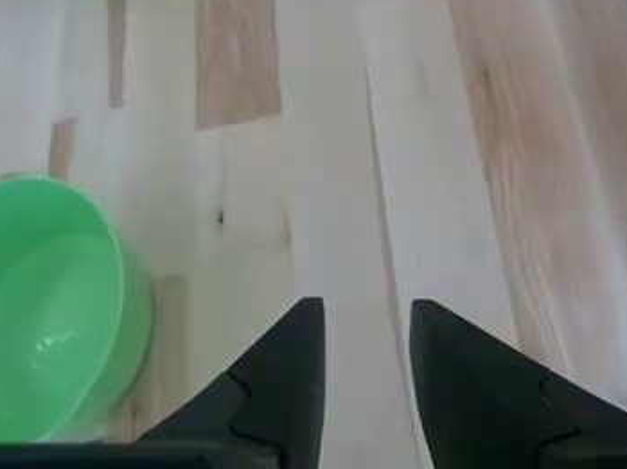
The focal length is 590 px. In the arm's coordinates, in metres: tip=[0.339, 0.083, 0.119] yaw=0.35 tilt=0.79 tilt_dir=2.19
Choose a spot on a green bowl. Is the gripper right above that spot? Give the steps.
Green bowl: at (4, 317)
Going straight down, the gripper lands at: (429, 398)
Offset right in the picture ≈ -0.203 m
Offset up in the picture ≈ 0.043 m
Picture right, in the arm's axes = (cos(yaw), sin(yaw)) = (cos(0.35), sin(0.35)) = (0.939, 0.343)
Picture up, in the arm's axes = (-sin(yaw), cos(yaw)) = (-0.343, 0.939)
Move = offset right · picture right + offset up · picture up = -0.203 · (0.939, 0.343) + 0.043 · (-0.343, 0.939) = (-0.205, -0.029) m
New position = tip + move = (0.339, 0.083) + (-0.205, -0.029) = (0.134, 0.054) m
Distance to move = √((-0.205)² + (-0.029)²) = 0.207 m
Lined up (within 0.02 m)? 0.207 ≥ 0.02, so no
